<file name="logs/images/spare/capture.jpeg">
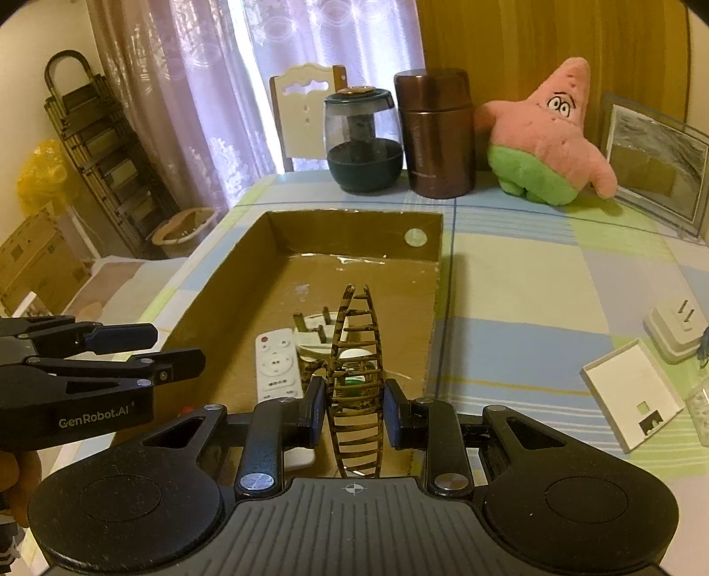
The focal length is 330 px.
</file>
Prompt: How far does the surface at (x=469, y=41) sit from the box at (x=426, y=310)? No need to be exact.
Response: 42 centimetres

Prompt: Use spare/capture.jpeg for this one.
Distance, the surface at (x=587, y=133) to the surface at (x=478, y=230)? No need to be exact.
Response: 29 centimetres

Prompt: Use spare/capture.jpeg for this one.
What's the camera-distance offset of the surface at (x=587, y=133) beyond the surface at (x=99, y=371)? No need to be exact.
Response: 27 centimetres

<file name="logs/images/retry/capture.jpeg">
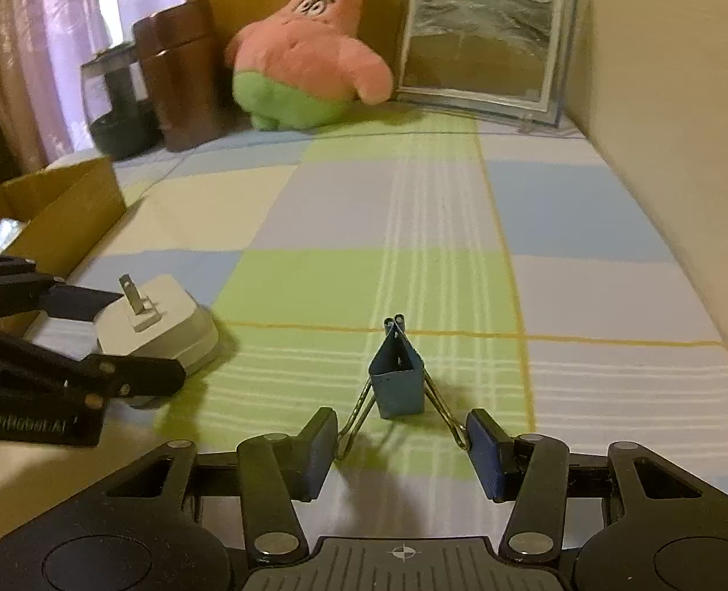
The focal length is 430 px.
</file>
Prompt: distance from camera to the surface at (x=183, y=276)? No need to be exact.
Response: 28 centimetres

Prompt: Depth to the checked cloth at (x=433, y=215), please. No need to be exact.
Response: 29 centimetres

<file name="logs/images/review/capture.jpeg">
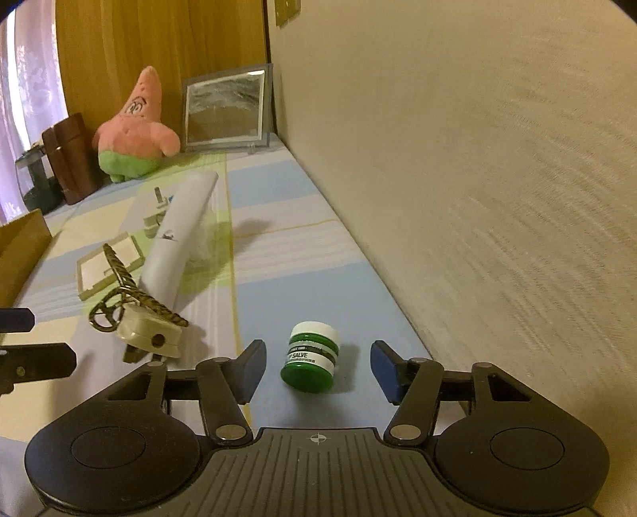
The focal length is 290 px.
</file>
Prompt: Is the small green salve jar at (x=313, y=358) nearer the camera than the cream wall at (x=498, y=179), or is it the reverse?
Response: The cream wall

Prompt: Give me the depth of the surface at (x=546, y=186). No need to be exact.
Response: 8 centimetres

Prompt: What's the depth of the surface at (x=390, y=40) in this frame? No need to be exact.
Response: 14 centimetres

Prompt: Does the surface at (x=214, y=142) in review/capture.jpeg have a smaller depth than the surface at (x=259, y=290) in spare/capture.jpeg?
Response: No

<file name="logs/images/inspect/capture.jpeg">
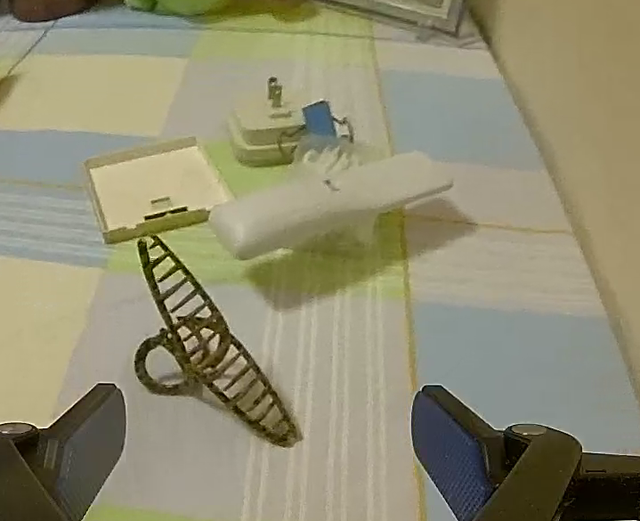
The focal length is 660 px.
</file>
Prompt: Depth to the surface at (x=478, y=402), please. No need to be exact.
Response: 31 centimetres

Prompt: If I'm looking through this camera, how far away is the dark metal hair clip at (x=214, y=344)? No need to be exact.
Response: 32 centimetres

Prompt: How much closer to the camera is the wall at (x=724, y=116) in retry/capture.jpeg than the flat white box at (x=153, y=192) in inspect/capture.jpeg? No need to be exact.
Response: 26 centimetres

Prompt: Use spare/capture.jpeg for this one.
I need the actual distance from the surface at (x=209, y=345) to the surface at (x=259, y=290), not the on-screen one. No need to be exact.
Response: 9 centimetres

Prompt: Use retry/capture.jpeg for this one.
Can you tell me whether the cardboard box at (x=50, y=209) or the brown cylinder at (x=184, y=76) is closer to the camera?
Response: The cardboard box

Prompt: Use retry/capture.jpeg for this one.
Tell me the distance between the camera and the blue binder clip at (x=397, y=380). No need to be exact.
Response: 14 centimetres

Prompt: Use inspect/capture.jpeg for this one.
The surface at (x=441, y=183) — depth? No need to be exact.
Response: 38 centimetres

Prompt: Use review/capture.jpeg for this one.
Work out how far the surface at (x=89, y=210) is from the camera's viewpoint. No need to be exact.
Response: 43 centimetres

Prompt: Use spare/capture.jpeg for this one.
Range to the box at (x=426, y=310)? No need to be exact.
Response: 31 centimetres

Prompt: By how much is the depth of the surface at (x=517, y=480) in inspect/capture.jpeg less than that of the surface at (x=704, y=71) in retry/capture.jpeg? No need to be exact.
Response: 9 centimetres

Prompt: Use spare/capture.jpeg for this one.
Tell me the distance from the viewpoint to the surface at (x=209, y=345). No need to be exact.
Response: 30 centimetres

